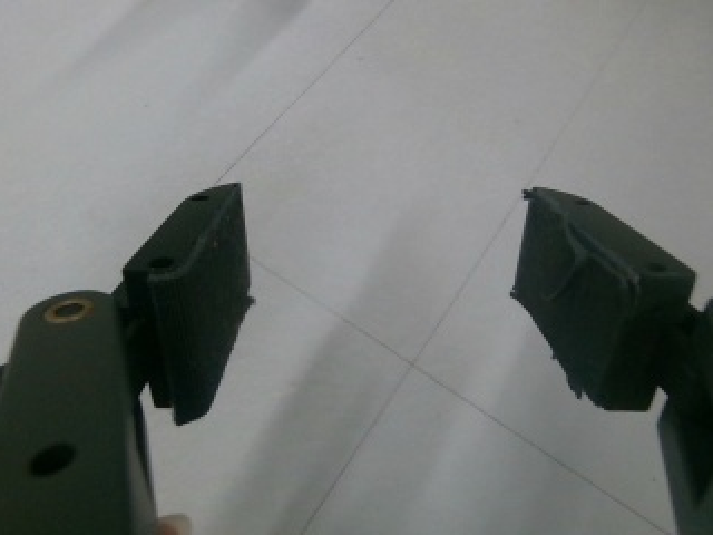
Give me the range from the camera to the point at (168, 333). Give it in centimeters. Around 7.9 centimeters.
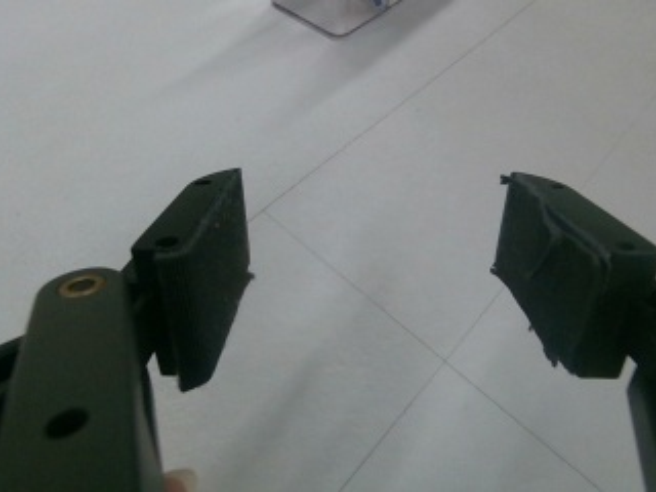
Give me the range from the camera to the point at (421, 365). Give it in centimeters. Around 15.1 centimeters.
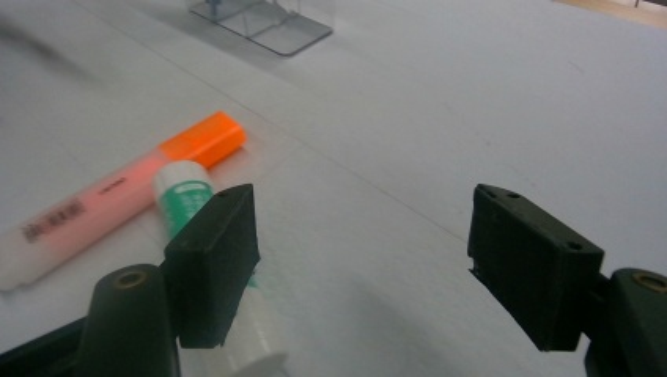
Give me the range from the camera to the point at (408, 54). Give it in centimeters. Around 26.1 centimeters.
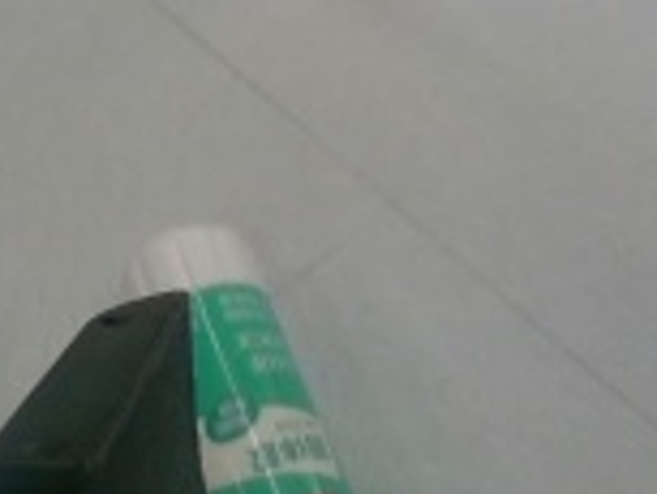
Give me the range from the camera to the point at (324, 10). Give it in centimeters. Around 23.6 centimeters.
